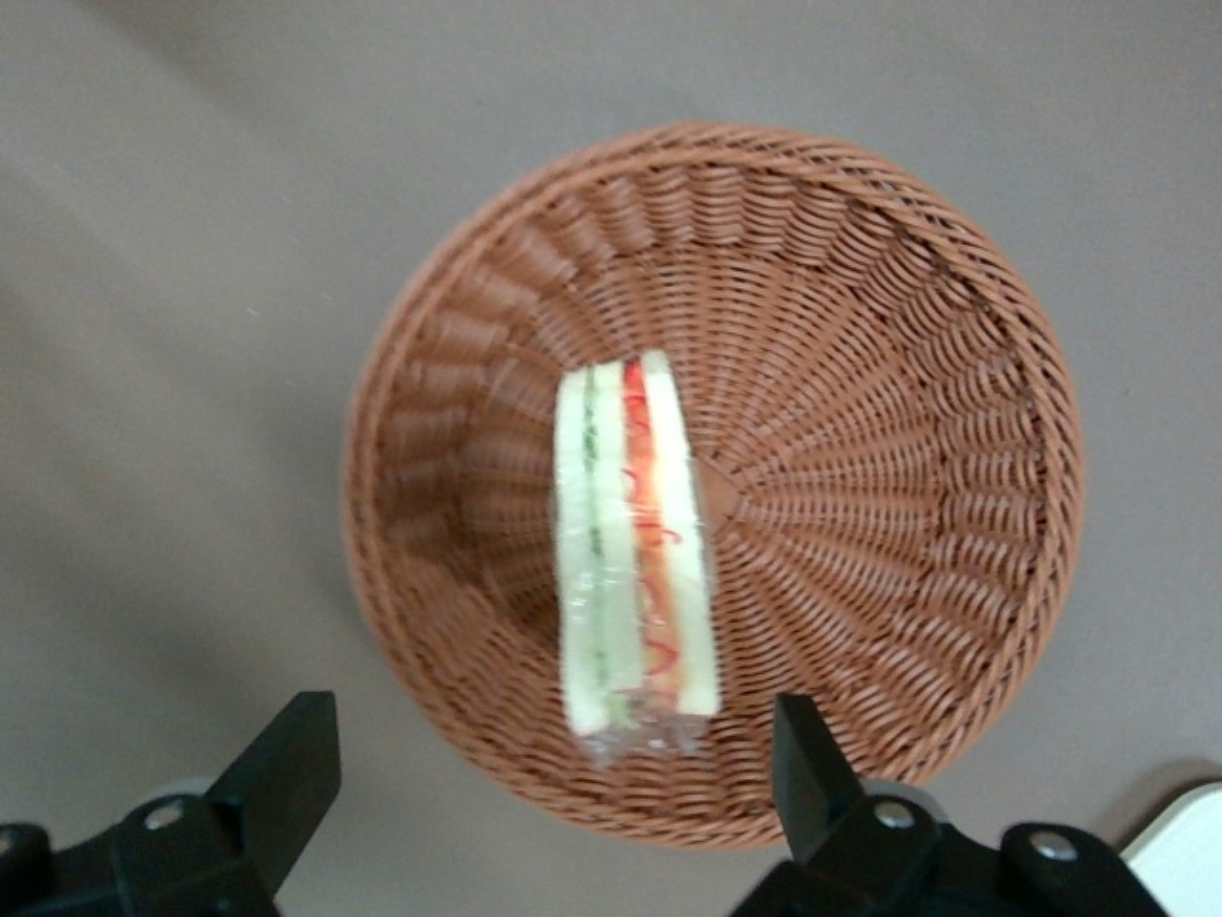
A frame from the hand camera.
Prompt: Tell me the width of the sandwich at (636, 556) in the real world. I need it in millimetres. Leave out the unit.
Response: 54

Prompt: Can you estimate how long the sandwich at (636, 556) is? I need it in millimetres. Leave out the unit.
Response: 148

Prompt: what's the real distance the reddish-brown wicker basket at (900, 384) to the sandwich at (636, 556)
I need it in millimetres. Leave out the unit.
Response: 152

